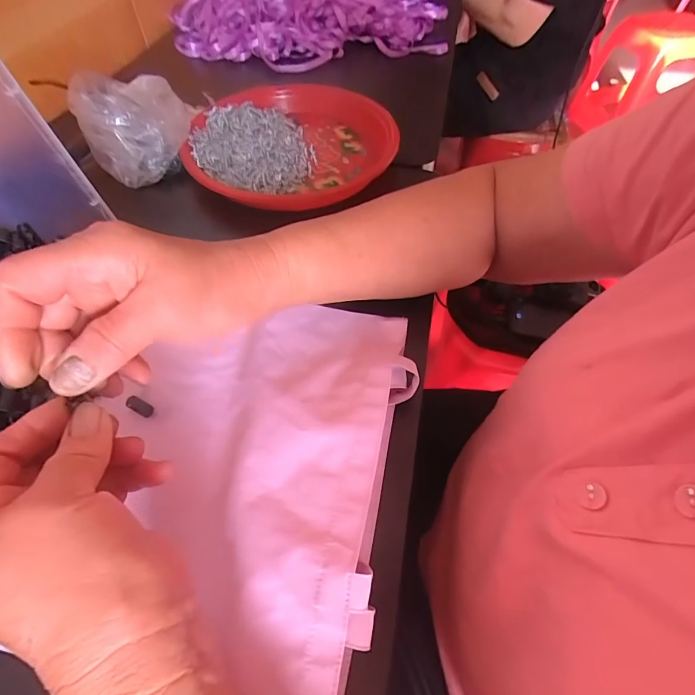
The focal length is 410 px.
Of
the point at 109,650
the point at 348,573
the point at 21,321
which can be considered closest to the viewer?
the point at 109,650

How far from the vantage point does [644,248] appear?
0.752 ft

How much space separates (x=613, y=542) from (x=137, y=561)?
19.6cm

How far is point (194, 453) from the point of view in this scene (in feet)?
0.905

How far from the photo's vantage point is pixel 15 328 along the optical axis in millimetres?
182

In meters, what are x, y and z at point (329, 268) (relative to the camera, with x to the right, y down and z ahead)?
(-0.011, -0.050, 0.257)

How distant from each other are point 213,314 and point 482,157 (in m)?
1.266

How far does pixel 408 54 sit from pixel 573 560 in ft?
2.460

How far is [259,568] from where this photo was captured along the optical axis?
0.213m

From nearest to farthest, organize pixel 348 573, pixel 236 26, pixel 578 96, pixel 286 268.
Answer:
pixel 348 573
pixel 286 268
pixel 236 26
pixel 578 96

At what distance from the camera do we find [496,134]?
1117 mm

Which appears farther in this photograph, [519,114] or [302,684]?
[519,114]

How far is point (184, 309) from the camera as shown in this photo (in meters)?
0.199

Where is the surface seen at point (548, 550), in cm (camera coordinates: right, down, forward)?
(10.0, 10.1, 20.4)

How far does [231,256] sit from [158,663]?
175 mm

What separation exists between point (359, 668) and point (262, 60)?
2.473 feet

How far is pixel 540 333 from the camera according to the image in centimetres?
66.1

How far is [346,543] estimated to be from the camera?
0.710ft

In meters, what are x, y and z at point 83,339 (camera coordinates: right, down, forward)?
(-0.125, -0.004, 0.193)

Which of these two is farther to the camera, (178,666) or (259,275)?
(259,275)

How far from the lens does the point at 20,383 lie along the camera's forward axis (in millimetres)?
187

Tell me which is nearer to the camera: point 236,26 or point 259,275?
point 259,275

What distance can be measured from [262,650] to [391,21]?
2.702 feet
